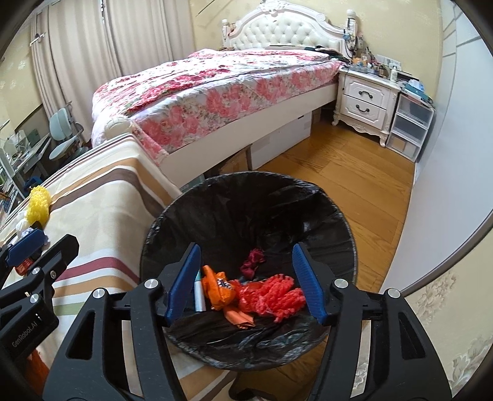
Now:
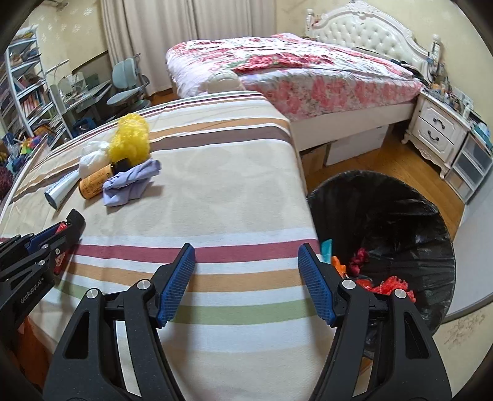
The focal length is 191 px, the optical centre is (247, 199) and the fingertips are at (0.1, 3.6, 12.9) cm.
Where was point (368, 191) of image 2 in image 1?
[235, 193]
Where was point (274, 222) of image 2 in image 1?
[90, 248]
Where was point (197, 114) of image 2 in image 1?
[80, 172]
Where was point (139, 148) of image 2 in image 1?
[41, 212]
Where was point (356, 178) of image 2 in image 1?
[212, 185]
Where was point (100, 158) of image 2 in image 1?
[25, 223]
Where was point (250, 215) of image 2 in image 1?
[82, 245]
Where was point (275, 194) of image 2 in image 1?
[95, 228]
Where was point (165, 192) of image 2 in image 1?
[52, 241]
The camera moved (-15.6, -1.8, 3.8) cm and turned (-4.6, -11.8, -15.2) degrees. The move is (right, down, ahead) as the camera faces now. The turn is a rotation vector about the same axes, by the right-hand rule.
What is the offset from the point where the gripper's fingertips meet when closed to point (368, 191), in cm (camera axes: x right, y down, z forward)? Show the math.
Same point in image 1: (235, 193)
Lens distortion: too large to triangulate
Depth by eye ≈ 27.3 cm
Right of the camera ≈ 20.4 cm
Down from the camera ≈ -1.4 cm
Offset = (right, down, depth) − fingertips = (20.4, -1.4, 27.3) − (0.1, 3.6, 12.9) = (20.3, -5.0, 14.4) cm
Between the fingers? no
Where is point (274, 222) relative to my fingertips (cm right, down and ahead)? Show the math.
Same point in image 1: (90, 248)
Lens distortion: too large to triangulate
Depth by eye ≈ 13.7 cm
Right of the camera = (x − centre x) × depth ÷ focal length = (274 − 247) × 13.7 ÷ 191 = 1.9 cm
Down from the camera = (y − centre y) × depth ÷ focal length = (222 − 199) × 13.7 ÷ 191 = 1.6 cm
Offset = (right, down, depth) − fingertips = (1.9, 1.6, 13.7) − (0.1, 3.6, 12.9) = (1.8, -2.0, 0.8) cm
Between the fingers? maybe
